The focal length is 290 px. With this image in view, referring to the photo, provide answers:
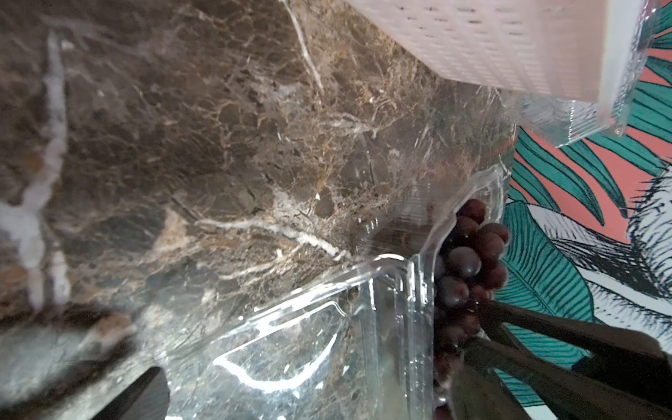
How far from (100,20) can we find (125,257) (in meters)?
0.065

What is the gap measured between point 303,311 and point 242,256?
0.186 feet

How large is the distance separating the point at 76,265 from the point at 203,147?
5.3 centimetres

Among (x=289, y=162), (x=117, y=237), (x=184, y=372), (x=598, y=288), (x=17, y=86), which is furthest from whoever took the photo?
(x=598, y=288)

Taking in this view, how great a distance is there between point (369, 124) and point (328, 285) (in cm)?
9.8

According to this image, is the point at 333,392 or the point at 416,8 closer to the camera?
the point at 416,8

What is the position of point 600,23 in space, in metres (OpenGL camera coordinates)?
(0.071, 0.047, -0.088)

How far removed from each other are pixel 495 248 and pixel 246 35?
0.196 metres

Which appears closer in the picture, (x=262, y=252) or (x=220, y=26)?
(x=220, y=26)

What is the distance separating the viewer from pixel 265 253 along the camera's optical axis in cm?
13.5

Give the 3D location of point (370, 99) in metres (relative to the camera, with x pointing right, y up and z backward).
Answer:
(0.020, 0.064, -0.185)

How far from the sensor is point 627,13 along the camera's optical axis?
3.21 inches

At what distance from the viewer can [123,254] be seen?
0.287 feet

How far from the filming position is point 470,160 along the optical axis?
14.25 inches

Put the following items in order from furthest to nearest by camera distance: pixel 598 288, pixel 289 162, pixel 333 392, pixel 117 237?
pixel 598 288 > pixel 333 392 > pixel 289 162 > pixel 117 237

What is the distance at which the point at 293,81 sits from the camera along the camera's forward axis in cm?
13.3

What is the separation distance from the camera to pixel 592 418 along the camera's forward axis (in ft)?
0.413

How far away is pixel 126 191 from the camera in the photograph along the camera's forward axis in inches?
3.39

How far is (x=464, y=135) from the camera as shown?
332mm

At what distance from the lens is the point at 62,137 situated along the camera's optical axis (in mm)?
72

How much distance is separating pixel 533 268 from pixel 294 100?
0.642 metres

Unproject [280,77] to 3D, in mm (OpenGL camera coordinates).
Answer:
(-25, 54, -127)

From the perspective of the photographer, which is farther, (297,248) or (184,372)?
(297,248)
